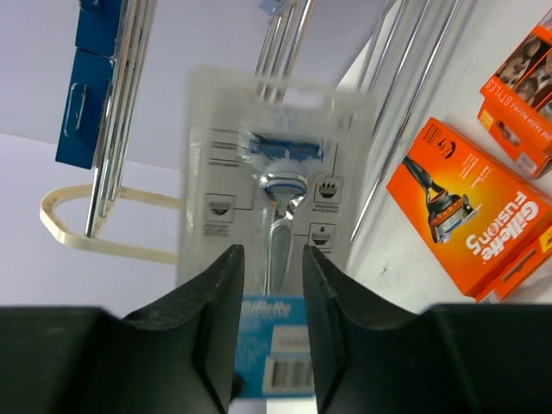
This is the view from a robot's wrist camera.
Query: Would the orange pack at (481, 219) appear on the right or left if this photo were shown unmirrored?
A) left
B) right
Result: B
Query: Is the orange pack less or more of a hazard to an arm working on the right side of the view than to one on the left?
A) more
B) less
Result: A
